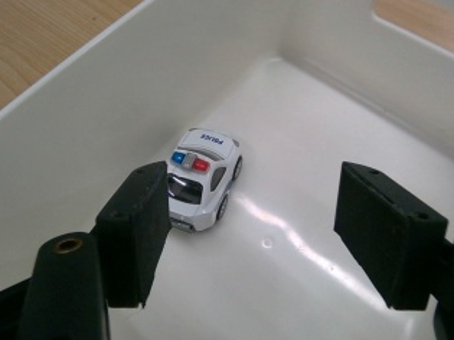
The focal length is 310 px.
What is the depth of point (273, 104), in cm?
22.4
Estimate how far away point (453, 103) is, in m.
0.18
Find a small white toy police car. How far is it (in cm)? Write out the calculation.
Position in the image: (206, 163)
Edges: (180, 227), (216, 133)
Apparent size = √((216 - 180)² + (227 - 133)²) = 101 px
Actual size ≈ 5.9 cm
Depth = focal length · actual size / apparent size = 310 · 5.9 / 101 = 18.1 cm
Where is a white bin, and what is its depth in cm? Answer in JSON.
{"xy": [283, 69], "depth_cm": 23.5}
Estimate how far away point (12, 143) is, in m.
0.13
